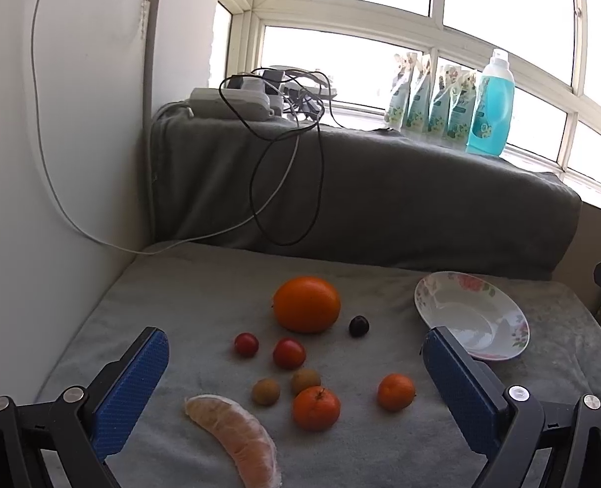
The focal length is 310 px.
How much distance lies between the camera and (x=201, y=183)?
1.441ft

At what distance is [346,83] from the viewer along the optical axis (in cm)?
106.4

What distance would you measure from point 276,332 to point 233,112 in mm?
311

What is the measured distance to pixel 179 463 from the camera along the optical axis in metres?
0.181

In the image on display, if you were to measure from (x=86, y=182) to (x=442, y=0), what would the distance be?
1.344 metres

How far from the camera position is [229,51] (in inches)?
36.16

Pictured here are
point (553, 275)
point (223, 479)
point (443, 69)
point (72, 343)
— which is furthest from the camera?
point (443, 69)

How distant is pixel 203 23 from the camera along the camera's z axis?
0.501 meters

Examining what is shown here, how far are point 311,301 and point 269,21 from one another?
3.566ft

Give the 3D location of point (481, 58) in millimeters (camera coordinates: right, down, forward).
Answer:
(756, -764, 921)

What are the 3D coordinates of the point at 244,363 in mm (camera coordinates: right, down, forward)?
(-57, 122, 290)

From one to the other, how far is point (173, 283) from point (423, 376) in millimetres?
329

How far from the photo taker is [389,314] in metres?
0.380

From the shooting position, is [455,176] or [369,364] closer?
[369,364]

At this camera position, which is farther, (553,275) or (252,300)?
(553,275)

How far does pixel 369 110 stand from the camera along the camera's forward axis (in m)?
1.060

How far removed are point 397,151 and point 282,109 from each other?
203mm

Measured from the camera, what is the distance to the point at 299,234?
18.93 inches

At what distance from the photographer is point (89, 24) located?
20.1 centimetres

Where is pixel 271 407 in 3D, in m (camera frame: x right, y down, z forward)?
(-0.026, 0.149, 0.248)

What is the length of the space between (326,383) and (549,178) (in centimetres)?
58.3

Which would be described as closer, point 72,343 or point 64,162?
point 64,162

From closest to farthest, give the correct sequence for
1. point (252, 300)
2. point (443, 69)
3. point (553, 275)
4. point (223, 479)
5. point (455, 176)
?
point (223, 479) < point (252, 300) < point (455, 176) < point (553, 275) < point (443, 69)
